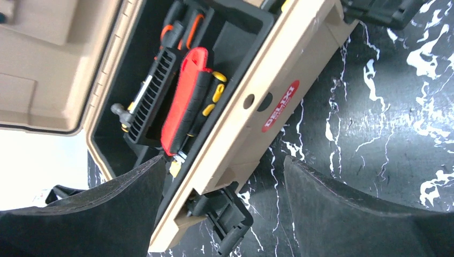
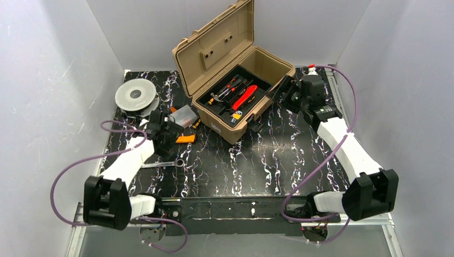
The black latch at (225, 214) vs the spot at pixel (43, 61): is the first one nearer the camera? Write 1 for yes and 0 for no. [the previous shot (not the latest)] 1
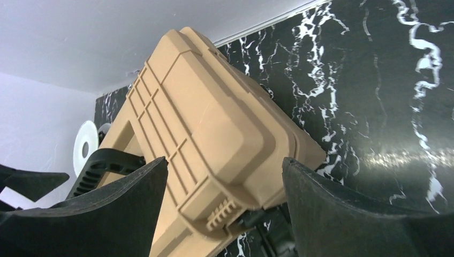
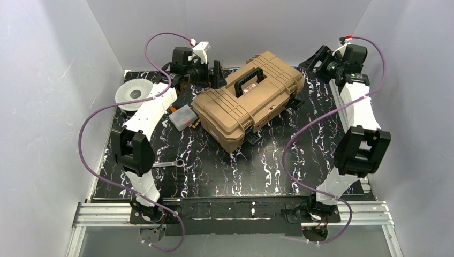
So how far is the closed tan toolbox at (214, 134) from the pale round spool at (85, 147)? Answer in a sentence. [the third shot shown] A straight line from the closed tan toolbox at (214, 134) to the pale round spool at (85, 147) would be 75.1 cm long.
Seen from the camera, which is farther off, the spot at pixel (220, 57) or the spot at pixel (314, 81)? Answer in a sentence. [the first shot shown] Of the spot at pixel (220, 57) and the spot at pixel (314, 81), the more remote from the camera is the spot at pixel (314, 81).
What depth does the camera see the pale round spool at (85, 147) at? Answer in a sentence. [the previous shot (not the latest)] The distance between the lens and the pale round spool at (85, 147) is 78.8 cm.
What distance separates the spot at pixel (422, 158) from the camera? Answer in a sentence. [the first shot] The estimated depth of the spot at pixel (422, 158) from the camera is 26.1 cm.
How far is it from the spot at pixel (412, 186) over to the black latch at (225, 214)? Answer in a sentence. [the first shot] The straight-line distance between the spot at pixel (412, 186) and the black latch at (225, 214) is 21.9 cm.
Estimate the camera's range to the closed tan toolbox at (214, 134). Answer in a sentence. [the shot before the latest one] The closed tan toolbox at (214, 134) appears at a camera distance of 21.0 cm.
